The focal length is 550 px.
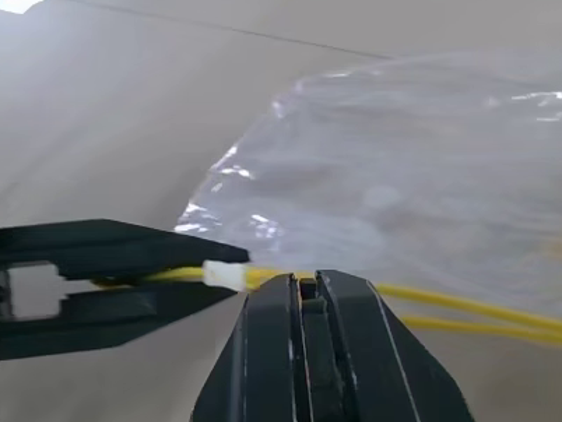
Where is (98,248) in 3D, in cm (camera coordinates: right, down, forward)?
(-4.7, 1.0, 14.0)

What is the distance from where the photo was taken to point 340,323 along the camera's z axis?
7.3 centimetres

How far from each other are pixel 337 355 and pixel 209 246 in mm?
73

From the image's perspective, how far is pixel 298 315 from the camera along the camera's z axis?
0.257 feet

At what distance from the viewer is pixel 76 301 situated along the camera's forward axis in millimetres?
139

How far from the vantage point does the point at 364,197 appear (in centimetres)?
18.2

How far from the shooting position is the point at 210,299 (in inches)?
5.33

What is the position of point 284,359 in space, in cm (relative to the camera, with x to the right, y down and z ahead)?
(0.0, 1.9, 6.8)

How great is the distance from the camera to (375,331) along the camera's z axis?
7.1cm

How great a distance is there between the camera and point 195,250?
0.138 meters

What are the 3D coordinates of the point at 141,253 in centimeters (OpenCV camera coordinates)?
(-3.6, 1.1, 14.2)

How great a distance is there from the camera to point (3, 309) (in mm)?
137

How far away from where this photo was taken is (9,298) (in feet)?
0.463

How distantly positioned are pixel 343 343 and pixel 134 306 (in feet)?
0.280

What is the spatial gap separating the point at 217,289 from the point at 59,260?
1.63 inches

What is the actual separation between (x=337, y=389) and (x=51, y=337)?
9.5 centimetres
